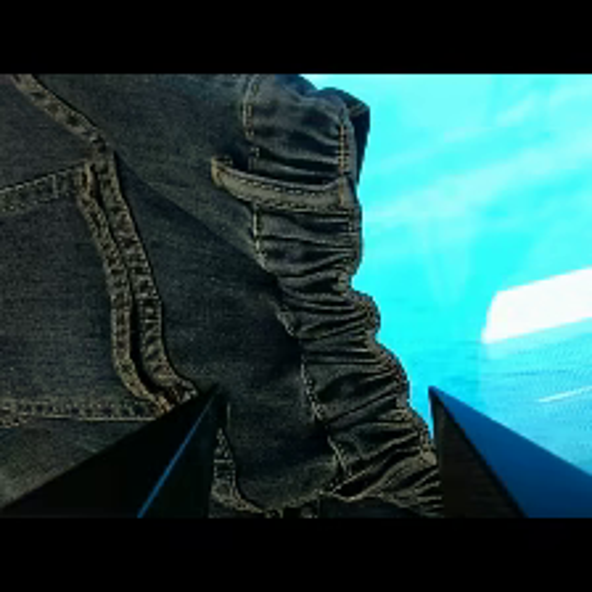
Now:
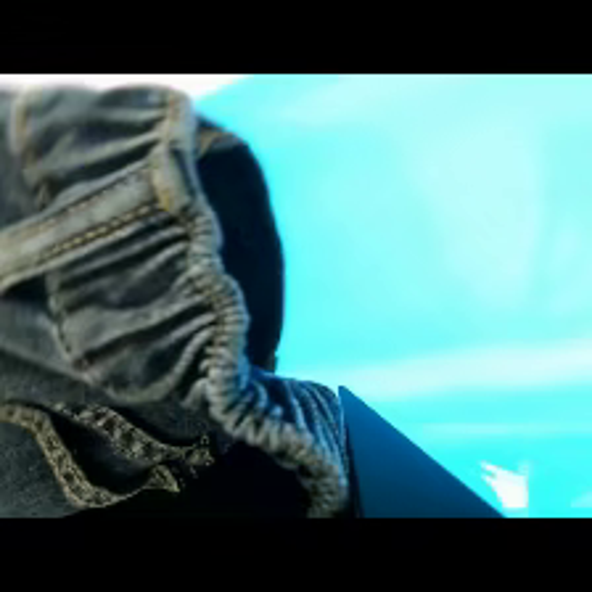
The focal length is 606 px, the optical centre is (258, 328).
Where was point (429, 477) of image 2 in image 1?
on the gripper
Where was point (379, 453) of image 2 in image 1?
on the gripper
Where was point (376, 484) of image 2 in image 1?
on the gripper
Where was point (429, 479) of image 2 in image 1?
on the gripper
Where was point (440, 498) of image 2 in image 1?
on the gripper
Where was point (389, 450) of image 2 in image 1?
on the gripper
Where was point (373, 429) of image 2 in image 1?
on the gripper
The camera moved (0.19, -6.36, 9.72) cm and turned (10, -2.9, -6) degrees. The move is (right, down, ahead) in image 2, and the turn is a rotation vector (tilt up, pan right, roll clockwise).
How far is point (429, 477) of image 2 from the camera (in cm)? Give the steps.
Same point in image 1: it moves with the camera, so can't triangulate
Depth by eye ≈ 11.1 cm
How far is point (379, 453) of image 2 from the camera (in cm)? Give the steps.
Same point in image 1: it moves with the camera, so can't triangulate
Depth by eye ≈ 12.2 cm
